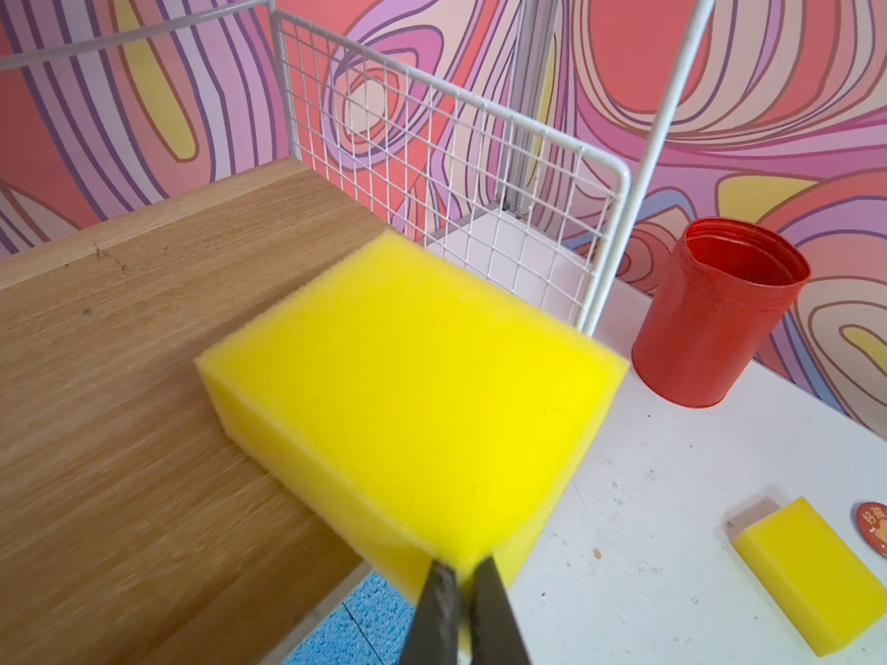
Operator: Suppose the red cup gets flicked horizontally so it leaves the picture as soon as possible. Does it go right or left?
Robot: right
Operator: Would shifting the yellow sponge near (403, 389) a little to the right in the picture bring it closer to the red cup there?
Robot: yes
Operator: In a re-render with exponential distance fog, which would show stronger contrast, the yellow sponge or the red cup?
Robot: the yellow sponge
